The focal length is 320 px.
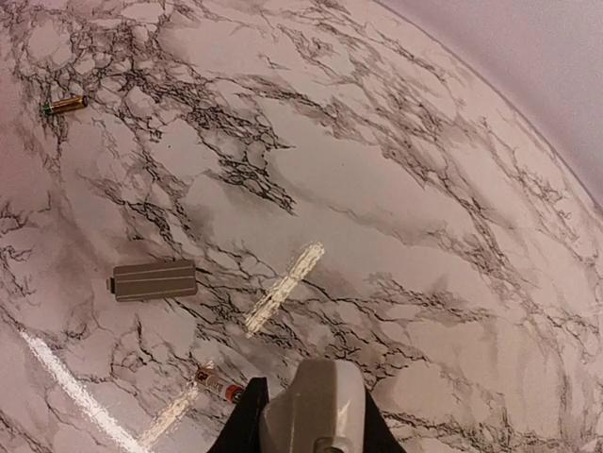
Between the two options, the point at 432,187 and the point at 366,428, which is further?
the point at 432,187

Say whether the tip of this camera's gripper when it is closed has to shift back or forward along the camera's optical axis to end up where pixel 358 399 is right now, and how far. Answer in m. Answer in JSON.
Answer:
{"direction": "back", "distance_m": 0.035}

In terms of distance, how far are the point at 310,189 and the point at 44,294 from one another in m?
0.218

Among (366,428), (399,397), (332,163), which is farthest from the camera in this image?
(332,163)

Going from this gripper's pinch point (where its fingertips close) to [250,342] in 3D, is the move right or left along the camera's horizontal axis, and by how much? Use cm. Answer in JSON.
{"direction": "left", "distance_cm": 3.1}

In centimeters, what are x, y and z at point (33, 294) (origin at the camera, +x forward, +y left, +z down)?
(18.1, 19.1, 5.2)

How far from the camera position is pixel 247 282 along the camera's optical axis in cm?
21.6

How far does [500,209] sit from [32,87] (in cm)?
49.0

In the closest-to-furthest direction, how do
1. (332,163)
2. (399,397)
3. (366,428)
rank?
1. (366,428)
2. (399,397)
3. (332,163)

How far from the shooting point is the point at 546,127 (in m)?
0.352

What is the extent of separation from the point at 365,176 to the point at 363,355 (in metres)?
0.140

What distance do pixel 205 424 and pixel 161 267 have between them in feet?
0.356

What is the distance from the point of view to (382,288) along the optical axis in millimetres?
232

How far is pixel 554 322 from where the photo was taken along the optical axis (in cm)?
25.2

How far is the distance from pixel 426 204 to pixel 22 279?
0.334m

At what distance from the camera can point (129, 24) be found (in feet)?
0.913

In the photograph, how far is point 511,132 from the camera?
0.327 metres

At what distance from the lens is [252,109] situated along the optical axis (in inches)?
10.38

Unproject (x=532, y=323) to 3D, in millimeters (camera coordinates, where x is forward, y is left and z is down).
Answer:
(247, -232, 96)

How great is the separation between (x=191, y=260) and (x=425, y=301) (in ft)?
0.581

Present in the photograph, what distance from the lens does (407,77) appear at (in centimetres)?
31.6

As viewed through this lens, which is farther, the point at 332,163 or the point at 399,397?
the point at 332,163

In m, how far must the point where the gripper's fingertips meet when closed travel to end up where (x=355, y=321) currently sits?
0.134

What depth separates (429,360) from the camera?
21.9cm

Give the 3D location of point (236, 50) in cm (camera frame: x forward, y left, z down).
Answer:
(28.5, 5.7, -17.0)

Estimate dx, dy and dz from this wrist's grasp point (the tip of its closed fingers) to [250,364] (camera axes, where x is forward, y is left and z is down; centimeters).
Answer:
(10.4, 3.1, 4.1)

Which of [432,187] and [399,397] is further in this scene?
[432,187]
